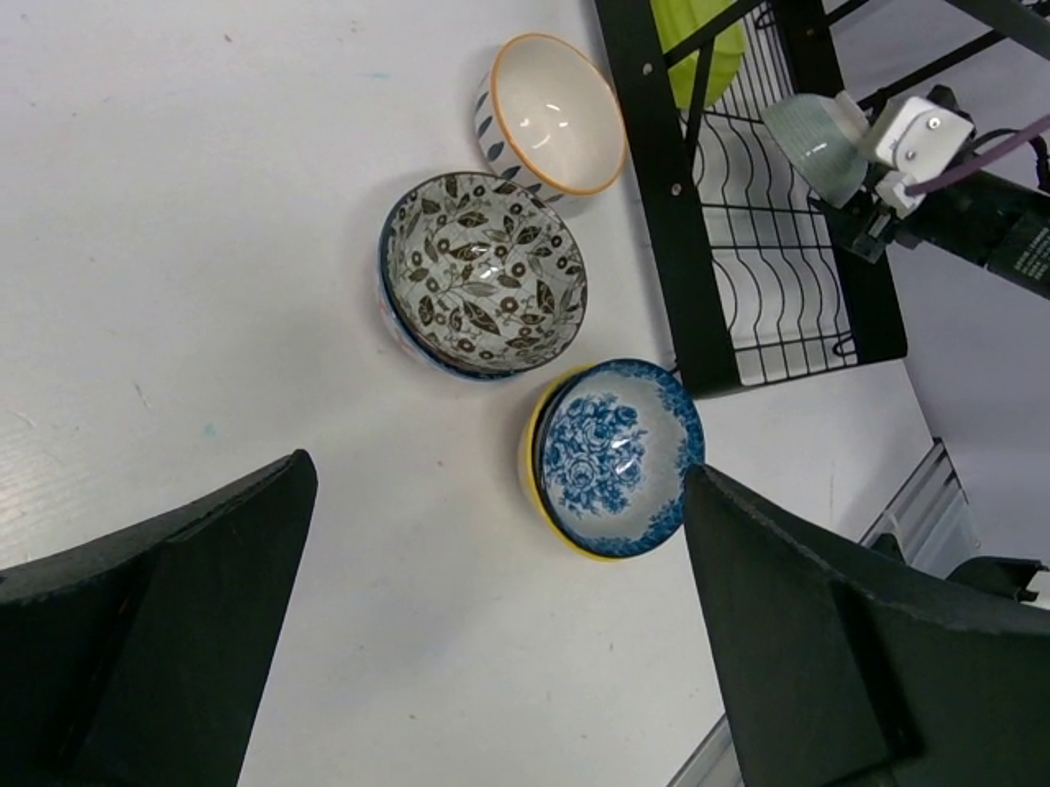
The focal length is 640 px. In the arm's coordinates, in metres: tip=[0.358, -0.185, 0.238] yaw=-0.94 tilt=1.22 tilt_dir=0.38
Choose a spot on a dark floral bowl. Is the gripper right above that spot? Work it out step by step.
Dark floral bowl: at (483, 274)
Spot straight below the gripper: (268, 522)
Offset right in the picture ≈ 0.103 m
Offset up in the picture ≈ 0.154 m
Picture right, in the arm's axes = (cos(yaw), sin(yaw)) = (cos(-0.94), sin(-0.94)) = (0.590, -0.808)
Picture up, in the arm's axes = (-sin(yaw), cos(yaw)) = (0.808, 0.590)
Move = offset right · picture right + offset up · picture up = 0.103 · (0.590, -0.808) + 0.154 · (0.808, 0.590) = (0.185, 0.008) m
Target = tip + move = (0.358, -0.185) + (0.185, 0.008) = (0.543, -0.177) m
Length of the move = √(0.185² + 0.008²) = 0.185 m
Lined up (within 0.02 m)? 0.185 ≥ 0.02, so no
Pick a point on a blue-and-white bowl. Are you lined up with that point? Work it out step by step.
Blue-and-white bowl: at (617, 446)
Spot straight below the gripper: (268, 522)
Offset right in the picture ≈ 0.213 m
Offset up in the picture ≈ 0.059 m
Picture right, in the arm's axes = (cos(yaw), sin(yaw)) = (cos(-0.94), sin(-0.94)) = (0.590, -0.808)
Picture up, in the arm's axes = (-sin(yaw), cos(yaw)) = (0.808, 0.590)
Move = offset right · picture right + offset up · picture up = 0.213 · (0.590, -0.808) + 0.059 · (0.808, 0.590) = (0.173, -0.137) m
Target = tip + move = (0.358, -0.185) + (0.173, -0.137) = (0.531, -0.322) m
Length of the move = √(0.173² + (-0.137)²) = 0.221 m
Lined up (within 0.02 m)? 0.221 ≥ 0.02, so no
